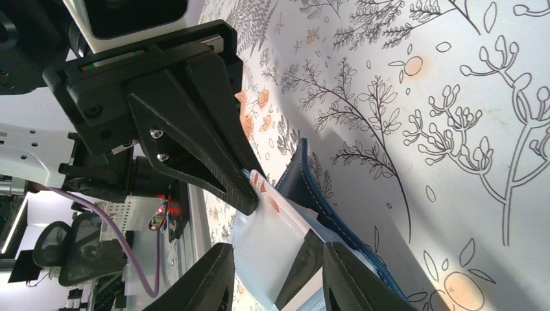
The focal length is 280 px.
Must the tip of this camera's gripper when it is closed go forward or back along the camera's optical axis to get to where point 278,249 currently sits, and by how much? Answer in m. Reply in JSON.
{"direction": "forward", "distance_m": 0.040}

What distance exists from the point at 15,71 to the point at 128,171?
0.224 m

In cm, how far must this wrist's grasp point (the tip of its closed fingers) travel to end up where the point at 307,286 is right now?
4.4

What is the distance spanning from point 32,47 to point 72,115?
0.299ft

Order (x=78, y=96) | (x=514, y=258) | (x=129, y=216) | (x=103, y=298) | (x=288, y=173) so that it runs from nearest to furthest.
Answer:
(x=514, y=258), (x=78, y=96), (x=288, y=173), (x=129, y=216), (x=103, y=298)

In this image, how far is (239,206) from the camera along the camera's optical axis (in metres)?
0.139

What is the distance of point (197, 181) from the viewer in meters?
0.155

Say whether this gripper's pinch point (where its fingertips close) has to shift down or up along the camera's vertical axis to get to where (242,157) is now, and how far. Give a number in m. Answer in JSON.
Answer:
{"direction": "up", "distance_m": 0.034}

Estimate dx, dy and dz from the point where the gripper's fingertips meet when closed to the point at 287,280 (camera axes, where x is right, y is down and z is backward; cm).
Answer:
(0.4, 2.8, -4.4)

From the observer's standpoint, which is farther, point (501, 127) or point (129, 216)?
point (129, 216)

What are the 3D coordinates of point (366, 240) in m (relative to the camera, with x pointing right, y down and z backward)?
(0.043, 0.040, -0.133)

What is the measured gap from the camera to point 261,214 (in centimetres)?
13.6

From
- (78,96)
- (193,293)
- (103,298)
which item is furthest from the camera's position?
(103,298)

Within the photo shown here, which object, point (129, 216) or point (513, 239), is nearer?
point (513, 239)

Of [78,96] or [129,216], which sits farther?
[129,216]

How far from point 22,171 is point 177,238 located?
0.202m

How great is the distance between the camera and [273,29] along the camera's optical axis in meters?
0.256

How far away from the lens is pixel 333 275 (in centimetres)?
8.5

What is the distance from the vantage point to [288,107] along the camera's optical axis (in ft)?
0.696

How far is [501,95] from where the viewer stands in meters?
0.095

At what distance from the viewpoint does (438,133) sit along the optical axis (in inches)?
4.39

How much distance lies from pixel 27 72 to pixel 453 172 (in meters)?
0.260

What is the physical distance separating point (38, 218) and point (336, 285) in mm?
4368

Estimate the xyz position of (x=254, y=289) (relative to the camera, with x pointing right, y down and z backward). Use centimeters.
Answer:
(-1.3, 8.2, -17.2)

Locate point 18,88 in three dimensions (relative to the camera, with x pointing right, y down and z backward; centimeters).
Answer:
(-18.8, -5.1, -20.1)

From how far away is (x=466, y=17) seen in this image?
0.110m

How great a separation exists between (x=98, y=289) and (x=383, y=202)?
11.013 feet
